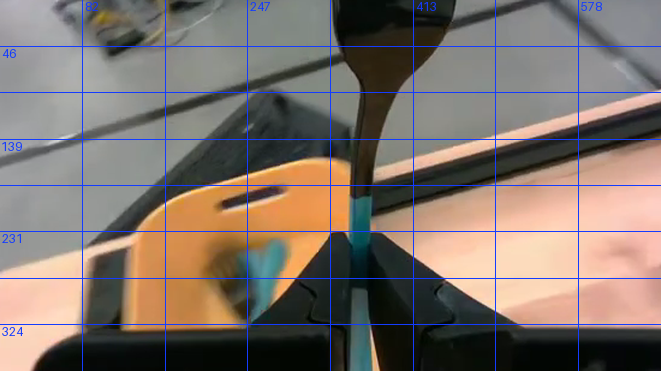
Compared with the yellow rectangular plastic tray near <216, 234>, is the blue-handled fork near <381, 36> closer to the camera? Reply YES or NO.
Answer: YES
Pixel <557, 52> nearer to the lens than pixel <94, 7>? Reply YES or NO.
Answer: YES
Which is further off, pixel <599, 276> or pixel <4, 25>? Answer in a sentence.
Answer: Pixel <4, 25> is more distant.
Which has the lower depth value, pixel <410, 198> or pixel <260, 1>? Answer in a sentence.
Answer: The closer one is pixel <410, 198>.
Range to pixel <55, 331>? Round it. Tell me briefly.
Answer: Looks like 29 cm.
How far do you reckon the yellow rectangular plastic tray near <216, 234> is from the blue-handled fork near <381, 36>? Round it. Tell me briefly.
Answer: Roughly 23 cm in a straight line.
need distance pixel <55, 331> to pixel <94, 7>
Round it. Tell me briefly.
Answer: Looks like 264 cm.
